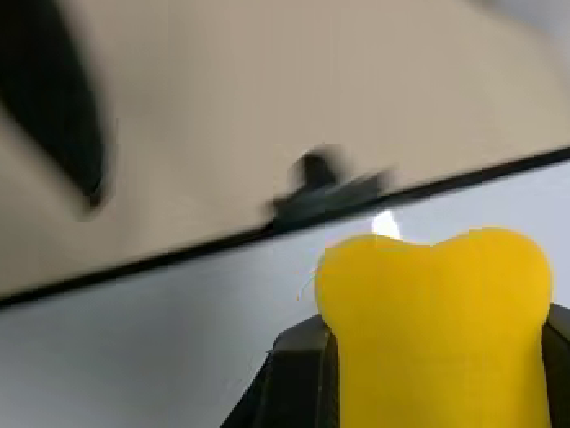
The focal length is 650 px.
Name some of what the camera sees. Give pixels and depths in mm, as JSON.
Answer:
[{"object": "yellow eraser", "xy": [435, 423], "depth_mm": 80}]

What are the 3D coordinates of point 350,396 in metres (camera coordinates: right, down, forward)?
(0.009, 0.024, 0.084)

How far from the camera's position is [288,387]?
7.6 cm

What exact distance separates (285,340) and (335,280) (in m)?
0.01

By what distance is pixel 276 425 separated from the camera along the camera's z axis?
69mm

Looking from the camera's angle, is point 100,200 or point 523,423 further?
point 100,200

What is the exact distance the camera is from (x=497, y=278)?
0.09m

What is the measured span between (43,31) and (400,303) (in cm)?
9.9

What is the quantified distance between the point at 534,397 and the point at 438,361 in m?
0.01

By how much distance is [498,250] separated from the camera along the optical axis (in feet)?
0.30

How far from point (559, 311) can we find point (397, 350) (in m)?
0.03

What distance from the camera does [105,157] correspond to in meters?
0.15

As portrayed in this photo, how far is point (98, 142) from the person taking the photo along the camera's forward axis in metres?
0.15

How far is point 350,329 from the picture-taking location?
89 millimetres

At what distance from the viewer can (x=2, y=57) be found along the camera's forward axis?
0.14m

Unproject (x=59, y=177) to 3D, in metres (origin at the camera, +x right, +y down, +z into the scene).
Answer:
(-0.049, -0.008, 0.151)
